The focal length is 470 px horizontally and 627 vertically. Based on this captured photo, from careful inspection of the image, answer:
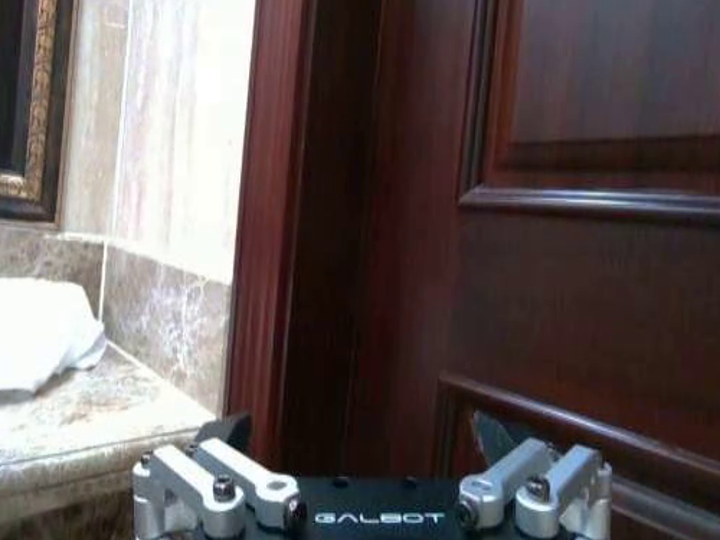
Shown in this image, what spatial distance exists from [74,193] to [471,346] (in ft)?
2.05

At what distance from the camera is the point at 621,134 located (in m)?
0.37

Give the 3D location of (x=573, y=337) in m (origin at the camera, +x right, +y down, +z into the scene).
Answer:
(0.169, 0.040, 0.376)

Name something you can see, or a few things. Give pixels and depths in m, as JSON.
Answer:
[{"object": "dark wooden door", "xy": [359, 435], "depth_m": 0.508}]

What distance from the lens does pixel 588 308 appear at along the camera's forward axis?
14.62 inches

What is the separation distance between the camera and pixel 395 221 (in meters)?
0.49

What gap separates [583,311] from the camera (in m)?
0.37

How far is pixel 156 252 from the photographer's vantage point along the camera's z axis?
62.1 centimetres

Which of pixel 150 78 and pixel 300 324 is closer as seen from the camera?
pixel 300 324

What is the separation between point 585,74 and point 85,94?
0.69m

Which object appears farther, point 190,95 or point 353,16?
point 190,95

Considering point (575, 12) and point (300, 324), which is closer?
point (575, 12)

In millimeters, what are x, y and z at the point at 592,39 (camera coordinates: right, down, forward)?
(187, -139, 383)

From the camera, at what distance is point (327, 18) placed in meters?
0.46

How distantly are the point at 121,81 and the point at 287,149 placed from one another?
17.96 inches

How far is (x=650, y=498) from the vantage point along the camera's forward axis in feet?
1.10

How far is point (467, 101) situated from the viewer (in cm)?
45.1

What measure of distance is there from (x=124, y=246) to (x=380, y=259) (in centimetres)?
41.9
